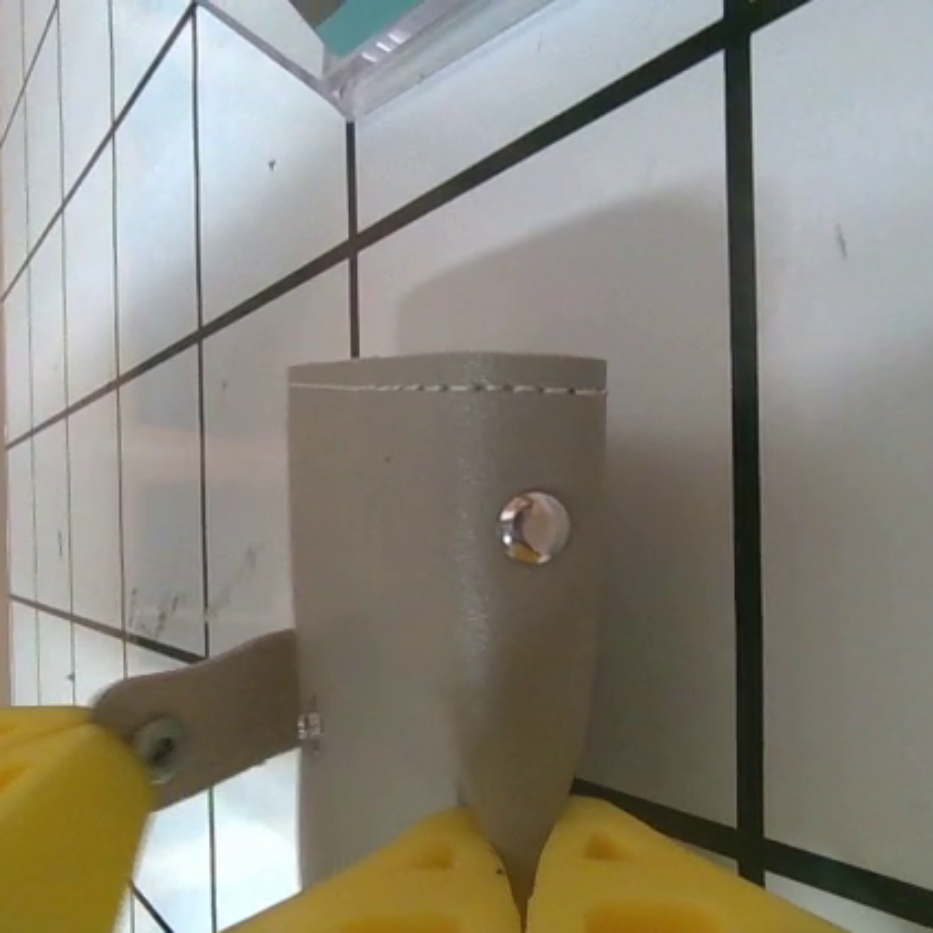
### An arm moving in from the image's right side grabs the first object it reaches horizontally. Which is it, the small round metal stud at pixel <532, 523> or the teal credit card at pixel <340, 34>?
the small round metal stud

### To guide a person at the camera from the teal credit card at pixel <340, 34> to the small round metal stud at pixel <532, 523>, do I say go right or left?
right

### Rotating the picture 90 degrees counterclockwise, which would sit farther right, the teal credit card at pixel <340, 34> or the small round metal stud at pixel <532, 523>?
the small round metal stud

